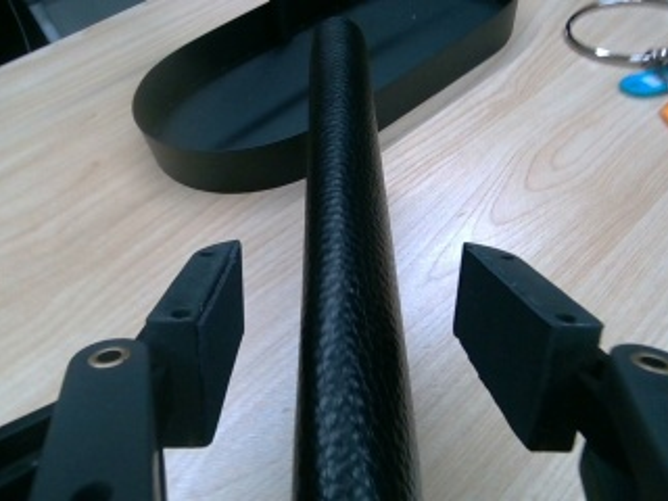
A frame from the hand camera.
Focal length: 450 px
**Question:** Quick one: depth of the spot at 101,65?
**Answer:** Roughly 39 centimetres.

**Question:** Estimate the distance between the camera and the spot at 130,36.
**Answer:** Roughly 42 centimetres.

**Question:** What's the depth of the spot at 234,184 in this frame?
**Answer:** Roughly 25 centimetres.

**Question:** Is the distance from the camera to the spot at 443,188 smaller than the distance from the camera to the spot at 270,474? (yes/no)
**Answer:** No.

**Question:** Compute the depth of the spot at 641,220 in camera coordinates.
**Answer:** Roughly 21 centimetres.

**Question:** Camera-to-spot at 535,124 range?
**Answer:** Roughly 27 centimetres.

